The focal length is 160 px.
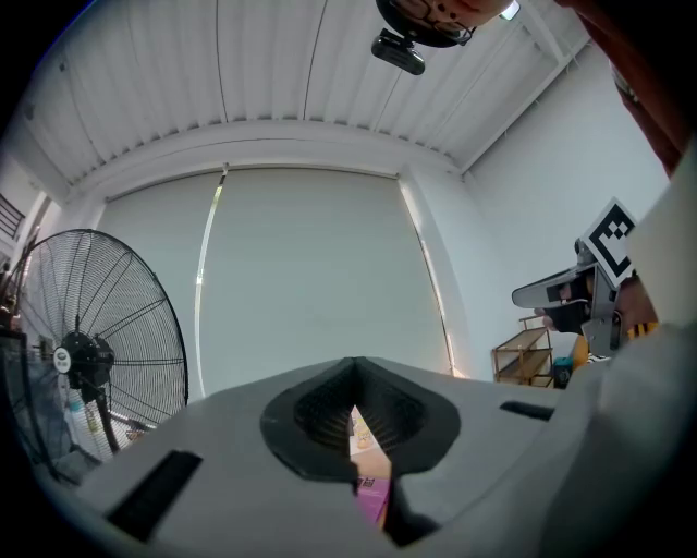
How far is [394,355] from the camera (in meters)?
1.028

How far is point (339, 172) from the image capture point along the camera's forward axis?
1456mm

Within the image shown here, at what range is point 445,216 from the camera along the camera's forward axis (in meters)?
1.354

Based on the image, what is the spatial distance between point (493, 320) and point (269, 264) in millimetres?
1849

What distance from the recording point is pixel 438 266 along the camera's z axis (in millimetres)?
1295

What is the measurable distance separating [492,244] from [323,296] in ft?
6.372

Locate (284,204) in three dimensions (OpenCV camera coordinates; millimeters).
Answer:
(-500, -575, 1170)

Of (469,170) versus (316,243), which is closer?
(316,243)

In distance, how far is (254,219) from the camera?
1.062 m

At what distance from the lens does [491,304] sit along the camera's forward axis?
117.5 centimetres

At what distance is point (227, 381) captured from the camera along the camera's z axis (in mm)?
710

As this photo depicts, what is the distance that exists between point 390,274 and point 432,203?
0.833 m

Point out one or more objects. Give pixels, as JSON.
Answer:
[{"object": "purple book", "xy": [373, 494]}]

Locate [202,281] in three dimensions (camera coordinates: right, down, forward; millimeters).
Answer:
(-935, 27, 836)

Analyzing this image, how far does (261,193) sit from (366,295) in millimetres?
1157

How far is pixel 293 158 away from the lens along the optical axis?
1292 millimetres

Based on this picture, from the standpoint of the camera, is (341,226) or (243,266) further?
(341,226)

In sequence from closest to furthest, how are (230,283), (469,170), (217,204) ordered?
1. (230,283)
2. (217,204)
3. (469,170)
